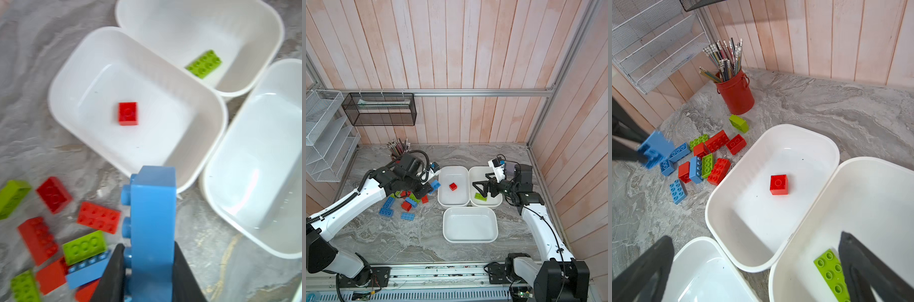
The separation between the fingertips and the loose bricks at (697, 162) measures 38.9 cm.
